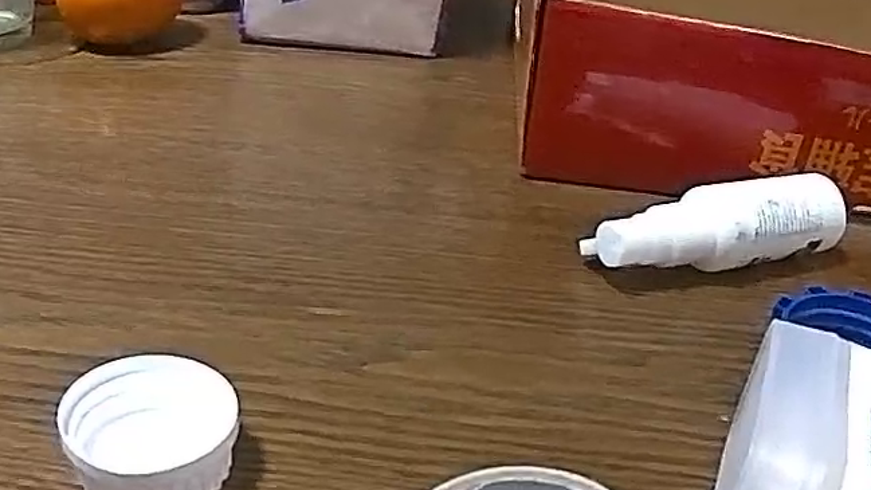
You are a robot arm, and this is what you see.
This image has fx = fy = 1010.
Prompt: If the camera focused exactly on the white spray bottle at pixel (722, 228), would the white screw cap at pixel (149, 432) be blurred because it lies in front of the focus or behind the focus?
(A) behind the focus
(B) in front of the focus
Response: (B) in front of the focus

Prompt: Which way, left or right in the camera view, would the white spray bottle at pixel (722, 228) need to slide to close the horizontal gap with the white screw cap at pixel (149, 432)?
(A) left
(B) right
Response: (A) left

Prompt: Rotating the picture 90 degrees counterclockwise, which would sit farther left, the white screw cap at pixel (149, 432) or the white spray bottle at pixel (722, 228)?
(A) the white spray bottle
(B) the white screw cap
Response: (A) the white spray bottle

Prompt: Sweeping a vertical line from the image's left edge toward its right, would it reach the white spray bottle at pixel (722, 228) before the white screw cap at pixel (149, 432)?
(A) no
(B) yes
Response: (A) no

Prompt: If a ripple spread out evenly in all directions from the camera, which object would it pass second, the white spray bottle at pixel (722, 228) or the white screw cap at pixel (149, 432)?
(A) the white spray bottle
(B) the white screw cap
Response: (A) the white spray bottle

